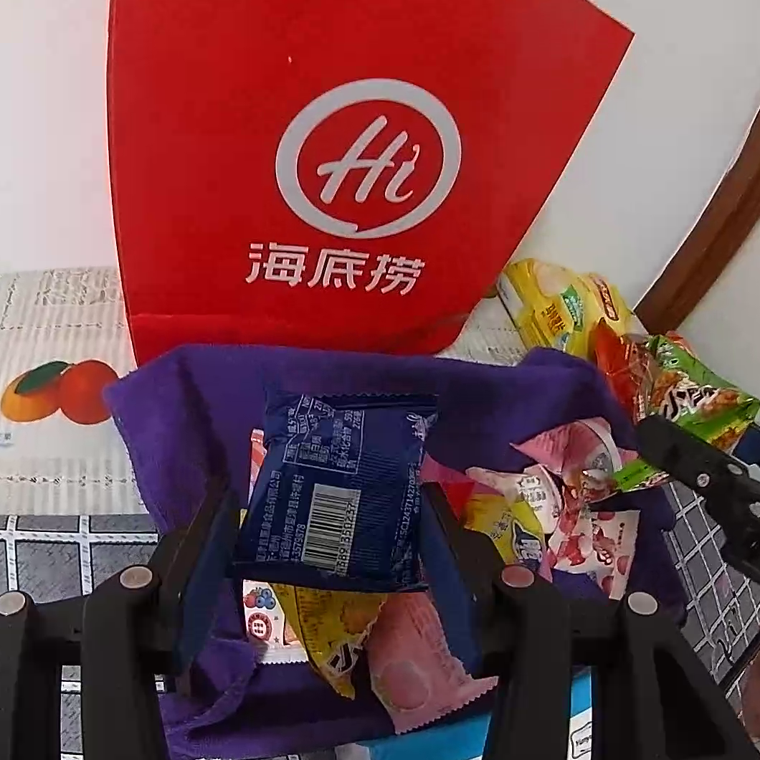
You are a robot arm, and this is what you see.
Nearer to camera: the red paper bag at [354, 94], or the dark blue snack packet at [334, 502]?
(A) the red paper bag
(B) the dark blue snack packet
B
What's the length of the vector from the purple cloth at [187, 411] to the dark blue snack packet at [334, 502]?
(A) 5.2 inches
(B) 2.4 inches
A
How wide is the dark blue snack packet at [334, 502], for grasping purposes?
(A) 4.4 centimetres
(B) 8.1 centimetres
A
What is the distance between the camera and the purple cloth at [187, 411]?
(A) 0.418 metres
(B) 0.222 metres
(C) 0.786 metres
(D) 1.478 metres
B
